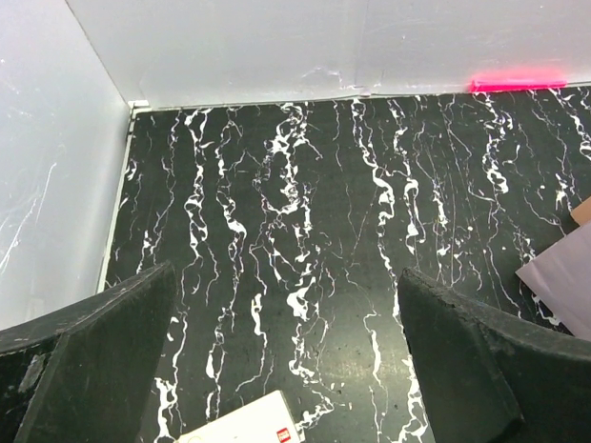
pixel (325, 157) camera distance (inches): 22.9
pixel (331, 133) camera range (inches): 23.7
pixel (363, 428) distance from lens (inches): 16.0
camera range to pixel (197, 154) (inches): 23.2
